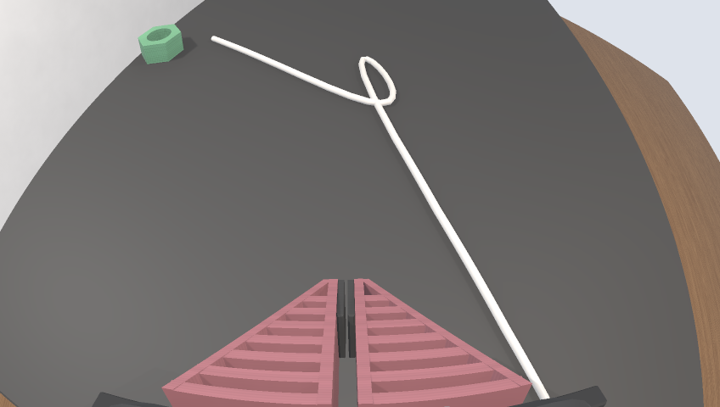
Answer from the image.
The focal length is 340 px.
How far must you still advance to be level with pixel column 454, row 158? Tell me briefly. Still 15.7 cm.
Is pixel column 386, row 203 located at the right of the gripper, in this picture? Yes
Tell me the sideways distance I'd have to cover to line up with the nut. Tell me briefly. Around 16.6 cm left.
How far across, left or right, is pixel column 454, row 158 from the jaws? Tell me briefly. Should be 8.0 cm right.
